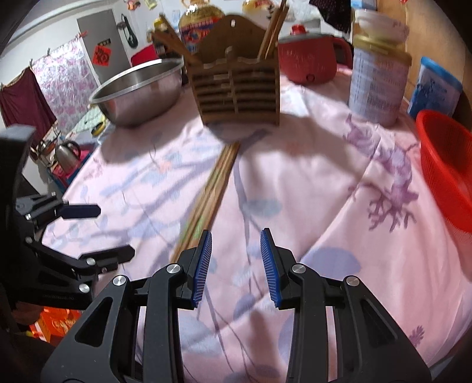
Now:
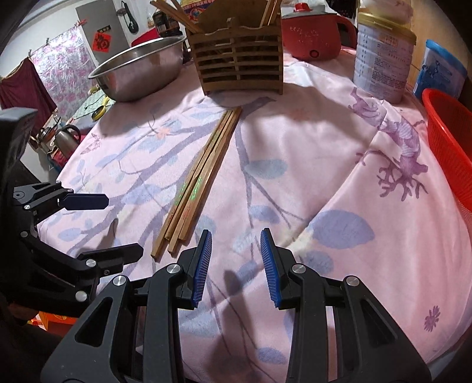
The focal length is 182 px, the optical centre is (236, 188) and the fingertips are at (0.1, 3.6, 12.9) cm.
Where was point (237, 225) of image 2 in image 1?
[236, 262]
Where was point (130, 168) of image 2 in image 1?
[134, 201]
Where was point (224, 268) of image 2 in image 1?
[226, 300]
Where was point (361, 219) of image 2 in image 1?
[349, 253]
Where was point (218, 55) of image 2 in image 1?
[216, 87]
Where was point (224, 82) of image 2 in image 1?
[223, 114]
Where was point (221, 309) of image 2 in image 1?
[223, 334]
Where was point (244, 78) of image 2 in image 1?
[242, 111]
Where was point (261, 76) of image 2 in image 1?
[258, 109]
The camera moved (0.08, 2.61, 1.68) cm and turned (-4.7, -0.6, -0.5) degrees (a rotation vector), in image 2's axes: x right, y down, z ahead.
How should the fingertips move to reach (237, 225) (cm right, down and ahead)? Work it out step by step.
Match in image 1: (236, 262)
Lens distortion: too large to triangulate
Estimated depth: about 15.4 cm
Right of the camera = (x - centre x) * depth / focal length = (237 - 236) * 15.4 / 182 = 0.1 cm
Down from the camera = (y - centre y) * depth / focal length = (225 - 188) * 15.4 / 182 = 3.1 cm
Offset = (right, down, depth) - fingertips = (0.1, 3.1, 15.4) - (0.1, 3.6, 12.9) = (0.0, -0.5, 2.5) cm
Between the fingers? no
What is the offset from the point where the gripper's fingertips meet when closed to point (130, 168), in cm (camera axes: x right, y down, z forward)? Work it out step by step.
Match in image 1: (134, 201)
Lens distortion: too large to triangulate
Estimated depth: about 22.0 cm
Right of the camera: about -14.6 cm
Down from the camera: about -2.8 cm
Offset = (right, down, depth) - fingertips = (-14.6, -2.8, 22.0) - (0.1, 3.6, 12.9) = (-14.7, -6.4, 9.1) cm
Between the fingers? no
